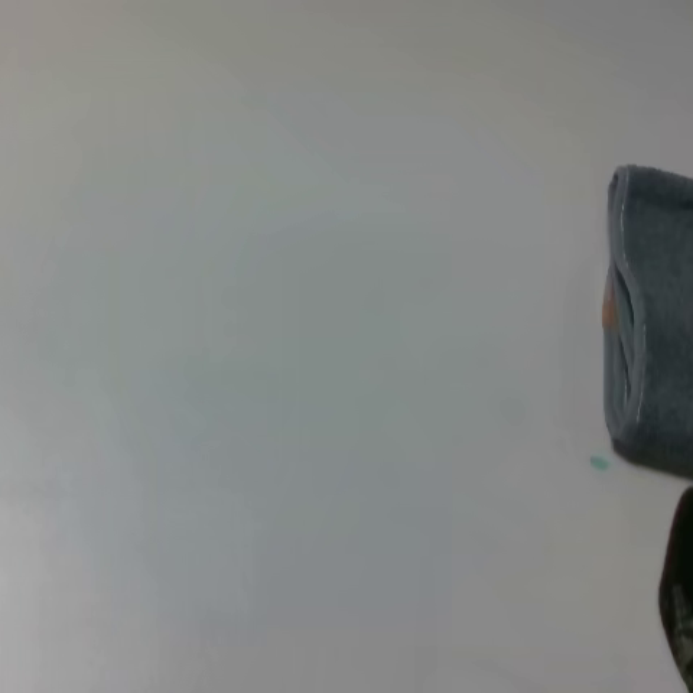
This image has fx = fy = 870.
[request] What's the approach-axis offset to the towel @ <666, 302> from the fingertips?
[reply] 26.8cm
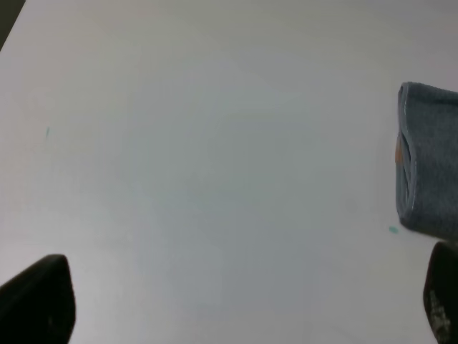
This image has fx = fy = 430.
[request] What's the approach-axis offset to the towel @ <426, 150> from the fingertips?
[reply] 26.8cm
